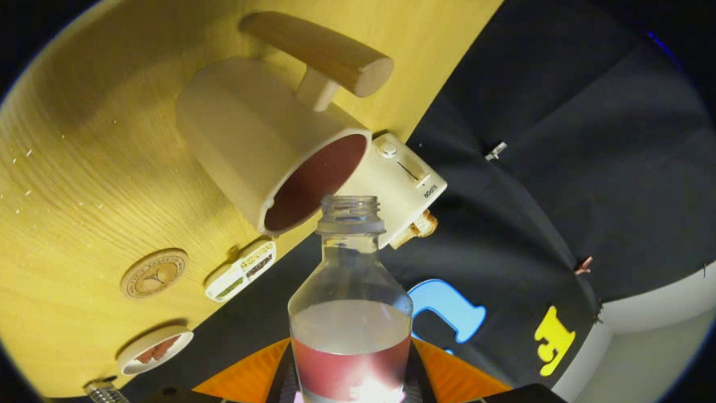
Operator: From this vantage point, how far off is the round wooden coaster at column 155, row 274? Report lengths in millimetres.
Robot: 201 millimetres.
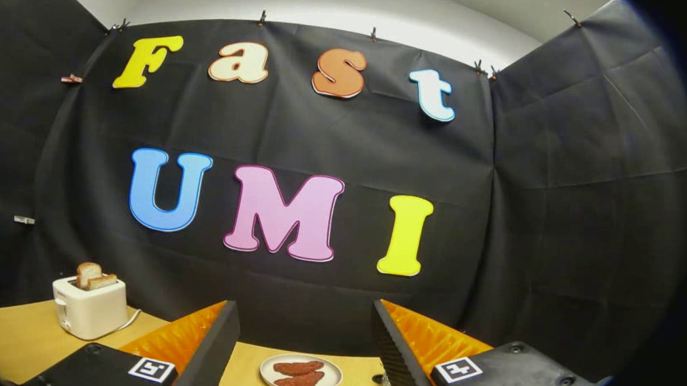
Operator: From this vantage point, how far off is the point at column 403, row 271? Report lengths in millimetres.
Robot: 845 millimetres.
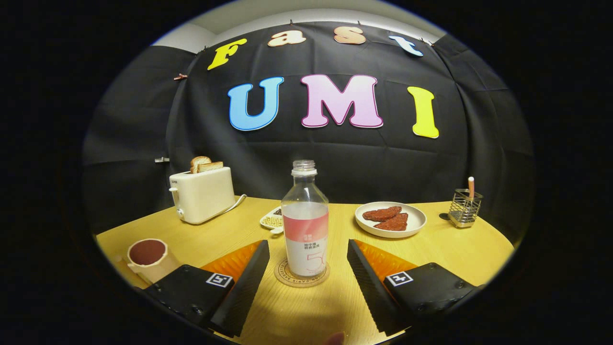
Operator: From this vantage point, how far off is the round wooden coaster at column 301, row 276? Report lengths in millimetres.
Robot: 178 millimetres.
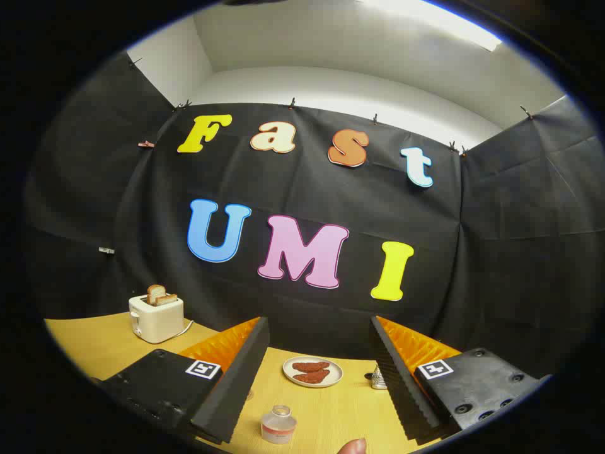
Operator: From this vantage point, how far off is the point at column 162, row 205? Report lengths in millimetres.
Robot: 939 millimetres.
